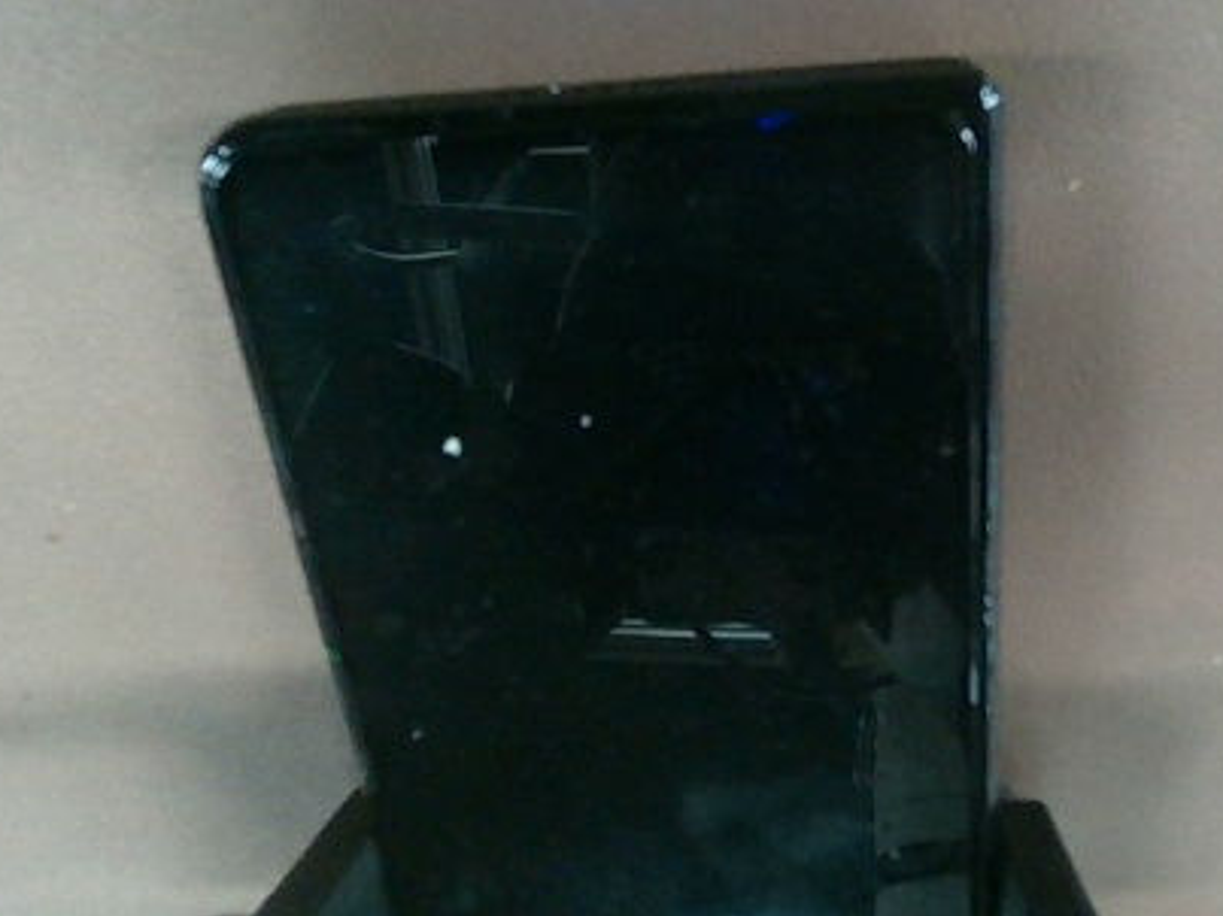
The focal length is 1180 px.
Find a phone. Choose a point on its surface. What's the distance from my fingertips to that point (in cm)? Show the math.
Where the fingertips would meet: pixel (710, 841), depth ≈ 16.4 cm
Phone: pixel (620, 362), depth ≈ 11.1 cm
Forward = object depth − fingertip depth = 11.1 − 16.4 = -5.3 cm
Right of the fingertips ≈ -0.5 cm
Down from the fingertips ≈ -6.5 cm
Total distance = √(forward² + right² + down²) = √((-5.3)² + (-0.5)² + (-6.5)²) = 8.4 cm
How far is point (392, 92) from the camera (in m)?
0.108
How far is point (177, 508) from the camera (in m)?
0.127
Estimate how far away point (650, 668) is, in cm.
12.5
